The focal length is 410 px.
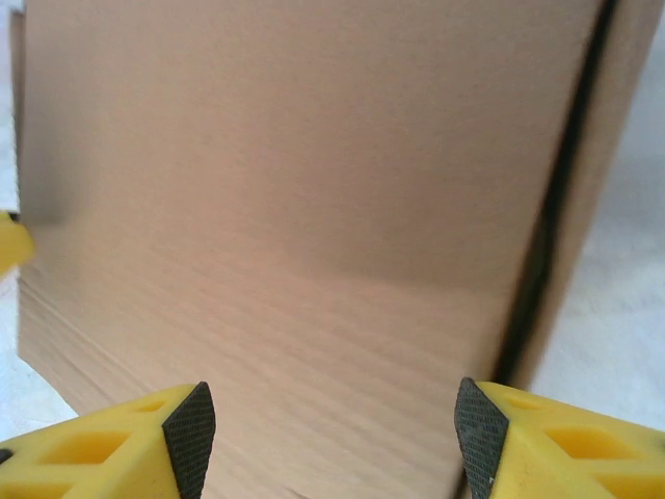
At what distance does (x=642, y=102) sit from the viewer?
11.8 centimetres

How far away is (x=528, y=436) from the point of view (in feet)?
0.210

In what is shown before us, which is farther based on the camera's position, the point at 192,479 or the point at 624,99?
the point at 624,99

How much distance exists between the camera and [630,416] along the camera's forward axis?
0.129m

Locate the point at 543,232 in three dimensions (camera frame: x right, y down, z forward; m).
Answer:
(0.071, -0.006, 0.133)

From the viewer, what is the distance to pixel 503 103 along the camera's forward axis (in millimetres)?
127

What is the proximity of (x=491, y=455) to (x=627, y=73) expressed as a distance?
11.5 centimetres

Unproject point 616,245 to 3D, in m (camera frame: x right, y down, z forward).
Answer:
(0.090, -0.002, 0.125)

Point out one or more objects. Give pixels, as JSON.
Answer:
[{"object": "cardboard", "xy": [313, 187]}]

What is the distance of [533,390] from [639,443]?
8.9 centimetres

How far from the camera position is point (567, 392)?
0.453ft

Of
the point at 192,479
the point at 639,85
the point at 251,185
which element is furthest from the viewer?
the point at 251,185

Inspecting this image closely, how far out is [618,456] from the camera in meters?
0.061

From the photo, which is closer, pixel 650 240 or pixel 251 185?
pixel 650 240

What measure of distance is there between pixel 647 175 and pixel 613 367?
61 mm

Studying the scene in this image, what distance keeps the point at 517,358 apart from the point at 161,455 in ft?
0.405

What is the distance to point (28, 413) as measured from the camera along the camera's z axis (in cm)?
43.2

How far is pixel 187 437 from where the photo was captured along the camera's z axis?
79 mm
